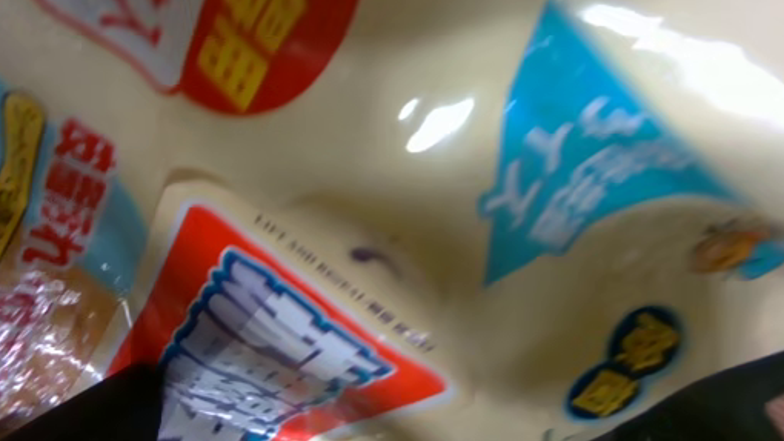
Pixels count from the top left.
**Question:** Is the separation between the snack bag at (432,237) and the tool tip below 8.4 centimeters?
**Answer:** yep

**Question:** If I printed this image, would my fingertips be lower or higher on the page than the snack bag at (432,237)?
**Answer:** lower

